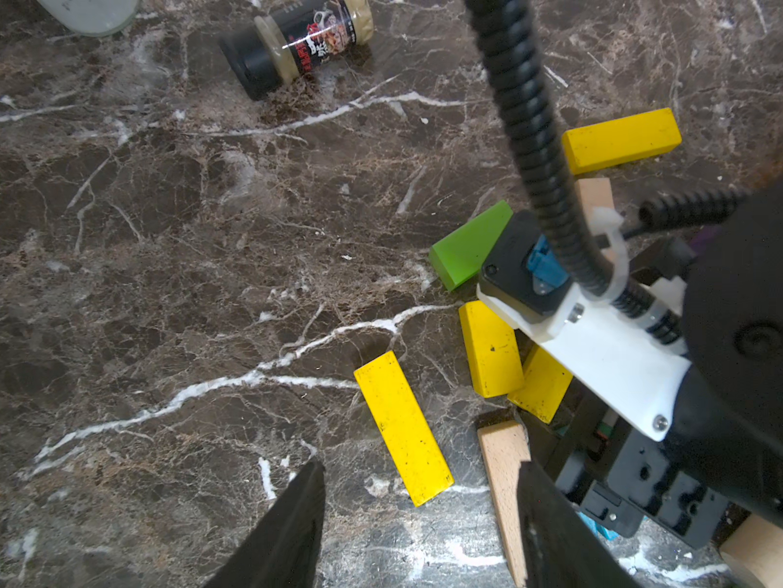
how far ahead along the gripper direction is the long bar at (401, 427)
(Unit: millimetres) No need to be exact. 92 mm along the approach axis.
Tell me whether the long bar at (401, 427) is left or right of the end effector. Left, no doubt.
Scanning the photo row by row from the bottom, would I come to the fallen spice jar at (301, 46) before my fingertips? No.
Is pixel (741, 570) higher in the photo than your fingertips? No.
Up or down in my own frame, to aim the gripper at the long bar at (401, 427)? It's down.
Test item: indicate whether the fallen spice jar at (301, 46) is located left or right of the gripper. It's left for the fallen spice jar at (301, 46).
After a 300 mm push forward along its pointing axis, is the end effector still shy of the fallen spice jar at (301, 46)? no
